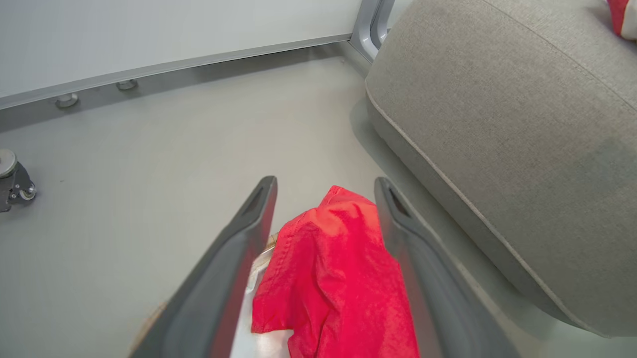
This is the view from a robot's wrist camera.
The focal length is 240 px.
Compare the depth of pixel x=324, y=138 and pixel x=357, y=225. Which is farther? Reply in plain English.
I think pixel x=324, y=138.
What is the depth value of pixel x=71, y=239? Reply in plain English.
The depth is 33.1 cm.
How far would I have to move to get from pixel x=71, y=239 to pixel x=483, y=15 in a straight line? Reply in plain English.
Straight line: 63.7 cm.
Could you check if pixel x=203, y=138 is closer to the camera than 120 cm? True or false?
true
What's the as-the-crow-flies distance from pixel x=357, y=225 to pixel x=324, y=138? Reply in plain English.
Just about 29.5 cm.
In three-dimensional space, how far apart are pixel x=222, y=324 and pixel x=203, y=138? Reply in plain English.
46.9 cm or so.
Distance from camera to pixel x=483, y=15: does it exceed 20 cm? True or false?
true
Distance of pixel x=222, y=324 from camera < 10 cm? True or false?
true
